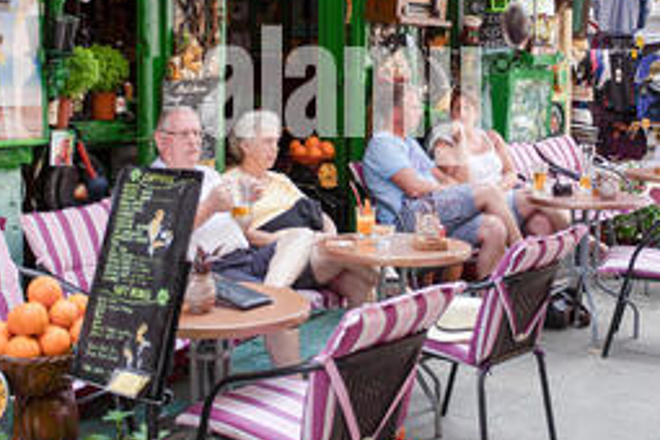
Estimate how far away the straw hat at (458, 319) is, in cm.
442.4
